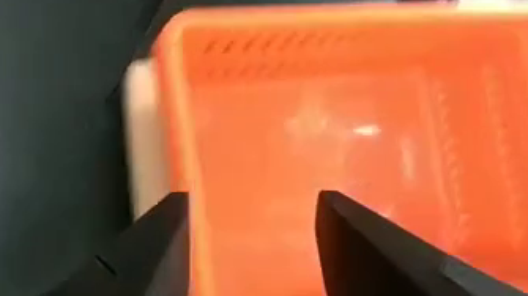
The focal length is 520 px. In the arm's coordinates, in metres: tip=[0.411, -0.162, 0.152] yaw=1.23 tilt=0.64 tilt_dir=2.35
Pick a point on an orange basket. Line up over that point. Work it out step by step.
Orange basket: pixel (371, 173)
Spot straight below the gripper: (145, 234)
Error right in the image: about 0.098 m
Error up in the image: about 0.027 m
Image right, in the arm's axes = (cos(yaw), sin(yaw)) = (cos(1.23), sin(1.23)) = (0.334, 0.942)
Image up, in the arm's axes = (-sin(yaw), cos(yaw)) = (-0.942, 0.334)
Move = error right * image right + error up * image up = 0.098 * (0.334, 0.942) + 0.027 * (-0.942, 0.334) = (0.007, 0.101) m
New position = tip + move = (0.411, -0.162) + (0.007, 0.101) = (0.418, -0.061) m
Distance to move = sqrt(0.007^2 + 0.101^2) = 0.101 m
Lined up before the move (within 0.02 m)? 0.101 >= 0.02, so no
